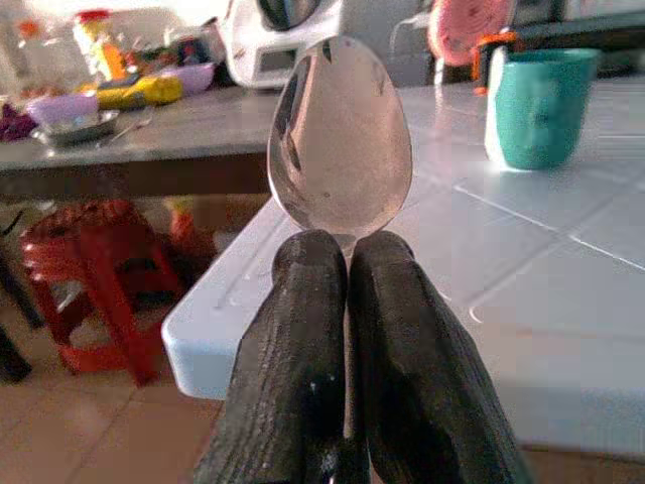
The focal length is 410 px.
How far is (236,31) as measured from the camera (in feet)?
3.153

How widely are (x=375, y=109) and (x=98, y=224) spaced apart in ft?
3.505

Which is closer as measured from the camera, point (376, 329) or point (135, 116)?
point (376, 329)

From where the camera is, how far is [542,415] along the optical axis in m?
0.166

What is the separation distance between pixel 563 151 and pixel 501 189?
0.063 meters

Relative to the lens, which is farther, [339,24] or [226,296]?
[339,24]

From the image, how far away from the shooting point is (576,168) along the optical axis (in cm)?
34.3

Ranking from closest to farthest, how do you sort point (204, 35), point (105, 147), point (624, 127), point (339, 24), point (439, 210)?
point (439, 210) → point (624, 127) → point (105, 147) → point (339, 24) → point (204, 35)

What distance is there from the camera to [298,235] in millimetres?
99

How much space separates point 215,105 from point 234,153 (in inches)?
13.41

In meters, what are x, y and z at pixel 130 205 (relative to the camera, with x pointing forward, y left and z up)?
(1.112, 0.519, 0.084)

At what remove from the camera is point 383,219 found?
122 mm

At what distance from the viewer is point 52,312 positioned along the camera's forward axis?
112.4cm

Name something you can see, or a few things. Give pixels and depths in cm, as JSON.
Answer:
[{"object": "metal spoon", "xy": [339, 135], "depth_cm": 11.7}]

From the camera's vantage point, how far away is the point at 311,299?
2.65 inches

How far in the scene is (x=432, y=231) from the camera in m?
0.280

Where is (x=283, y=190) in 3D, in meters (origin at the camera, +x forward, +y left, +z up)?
(0.123, 0.011, 0.014)

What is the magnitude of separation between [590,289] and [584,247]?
0.139 feet
